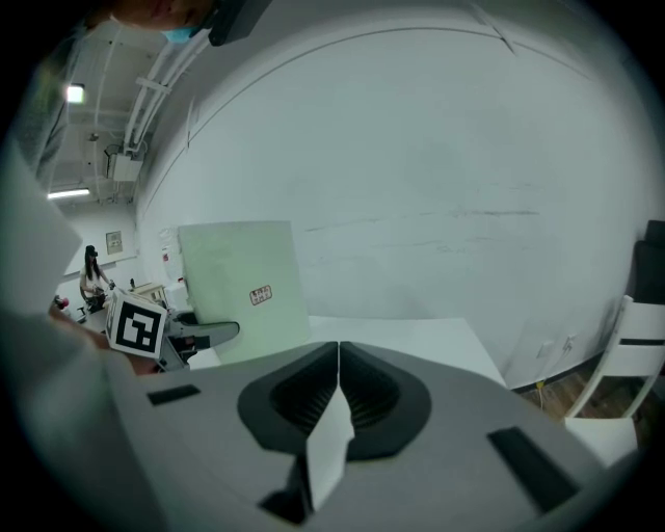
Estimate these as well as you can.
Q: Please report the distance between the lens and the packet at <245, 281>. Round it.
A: 27 cm
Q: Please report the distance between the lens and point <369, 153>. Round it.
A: 53 cm
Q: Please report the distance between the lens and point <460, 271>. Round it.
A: 52 cm
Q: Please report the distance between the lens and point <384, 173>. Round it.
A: 53 cm
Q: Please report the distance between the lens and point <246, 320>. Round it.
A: 27 cm
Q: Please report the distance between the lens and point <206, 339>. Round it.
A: 18 cm
